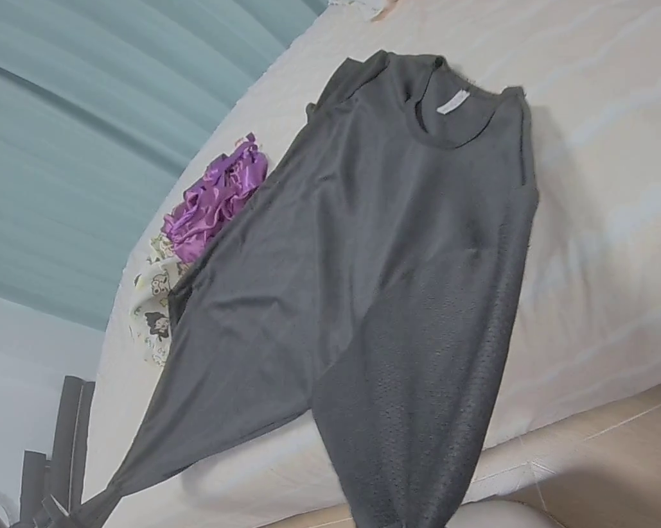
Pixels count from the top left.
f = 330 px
Check the photo: how much farther is pixel <210, 129> than pixel <227, 136> (centimetres)?
Answer:
63.2 cm.
I'm trying to tell which is farther from the camera, pixel <176, 322> or pixel <593, 198>.
Answer:
Pixel <176, 322>.
Camera distance of pixel <530, 135> (centimetres)?
Answer:
21.7 cm.
